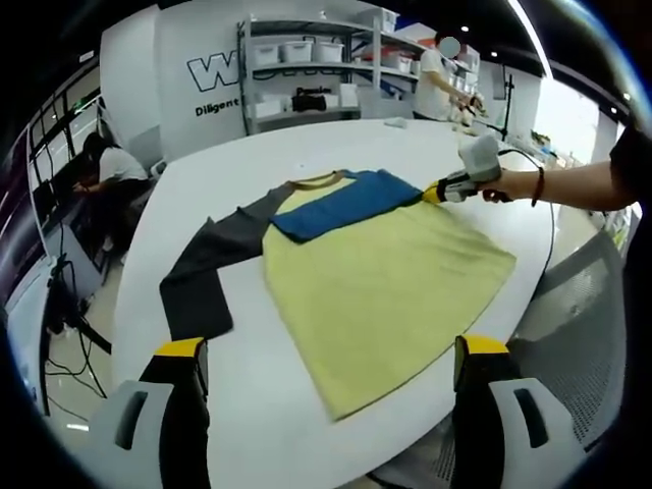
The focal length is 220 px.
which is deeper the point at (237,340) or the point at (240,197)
The point at (240,197).
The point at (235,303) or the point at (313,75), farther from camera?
The point at (313,75).
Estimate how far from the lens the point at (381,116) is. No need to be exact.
142 cm.
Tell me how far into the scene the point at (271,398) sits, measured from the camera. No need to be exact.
16 cm.
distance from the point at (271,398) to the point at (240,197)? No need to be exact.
40 cm.
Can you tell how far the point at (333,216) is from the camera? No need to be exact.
37 cm.
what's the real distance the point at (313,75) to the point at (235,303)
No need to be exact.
300 cm.
